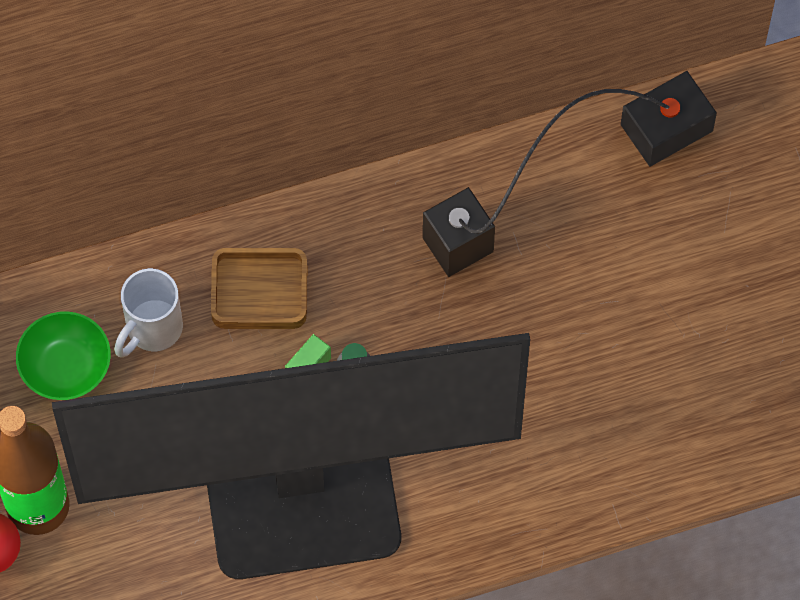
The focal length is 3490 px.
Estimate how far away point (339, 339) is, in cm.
424.0
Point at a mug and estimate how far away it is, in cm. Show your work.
Pixel: (149, 312)
Edges: (124, 313), (180, 313)
Apparent size = 180 − 124 = 56 px
Physical size ≈ 6.8 cm
Distance from the camera = focal length × physical size / apparent size = 3490 × 6.8 / 56 = 423.8 cm
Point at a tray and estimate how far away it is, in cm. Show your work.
Pixel: (259, 288)
Edges: (211, 288), (306, 288)
Apparent size = 306 − 211 = 95 px
Physical size ≈ 11.6 cm
Distance from the camera = focal length × physical size / apparent size = 3490 × 11.6 / 95 = 426.1 cm
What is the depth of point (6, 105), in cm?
450.2
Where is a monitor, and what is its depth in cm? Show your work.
Pixel: (297, 446)
Edges: (77, 500), (520, 436)
Apparent size = √((520 − 77)² + (500 − 436)²) = 448 px
Physical size ≈ 51.8 cm
Distance from the camera = focal length × physical size / apparent size = 3490 × 51.8 / 448 = 403.5 cm
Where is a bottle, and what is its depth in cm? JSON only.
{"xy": [30, 475], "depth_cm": 396.7}
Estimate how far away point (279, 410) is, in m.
3.85
